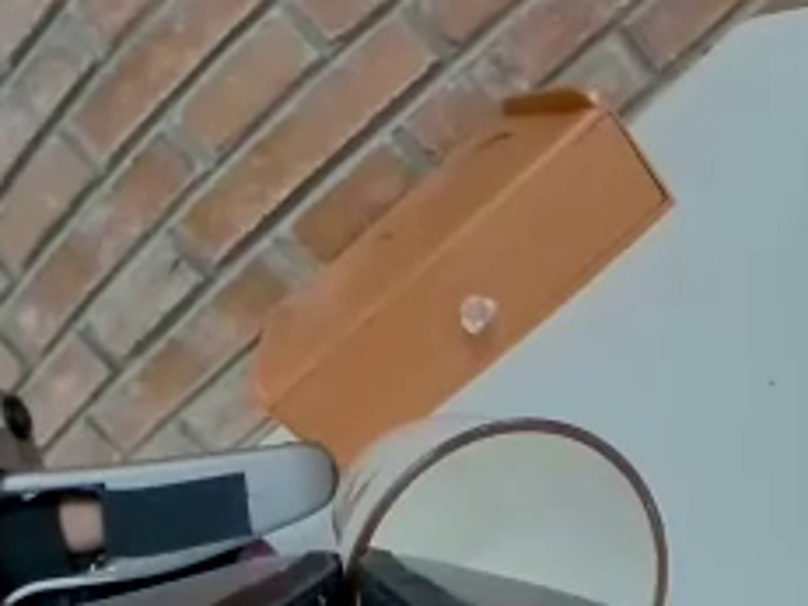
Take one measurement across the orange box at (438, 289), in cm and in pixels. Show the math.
Actual span ~ 23.9 cm
Edge pixels: (285, 426), (623, 126)
Span in the image = sqrt((623 - 285)**2 + (426 - 126)**2) = 452 px
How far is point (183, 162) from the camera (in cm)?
38.4
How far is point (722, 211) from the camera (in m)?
0.222
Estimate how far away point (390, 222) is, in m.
0.377
